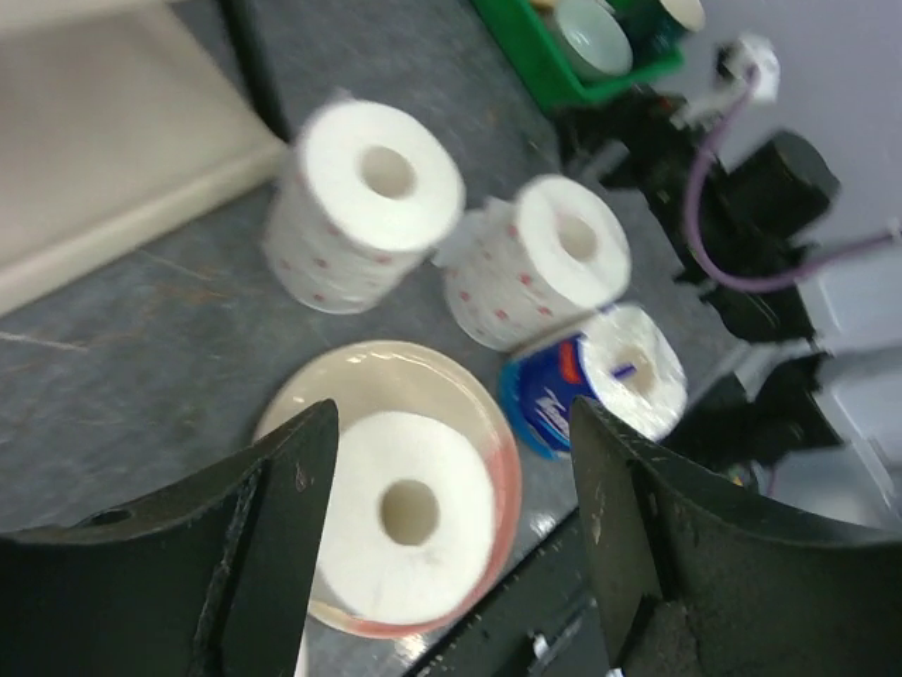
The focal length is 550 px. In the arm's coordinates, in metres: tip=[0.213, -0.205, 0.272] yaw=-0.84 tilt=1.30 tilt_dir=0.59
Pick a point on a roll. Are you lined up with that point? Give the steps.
Roll: at (371, 186)
Where the gripper would land if it went straight down: (273, 500)
Offset right in the image ≈ 0.020 m
Offset up in the image ≈ 0.189 m
Image right, in the arm's axes = (cos(yaw), sin(yaw)) = (cos(-0.84), sin(-0.84)) = (0.667, -0.745)
Image up, in the arm's axes = (-sin(yaw), cos(yaw)) = (0.745, 0.667)
Move = offset right × image right + offset up × image up = 0.020 × (0.667, -0.745) + 0.189 × (0.745, 0.667) = (0.154, 0.111) m
Target = tip + move = (0.213, -0.205) + (0.154, 0.111) = (0.367, -0.094) m
Distance to move = √(0.154² + 0.111²) = 0.190 m
Lined up (within 0.02 m)? 0.190 ≥ 0.02, so no
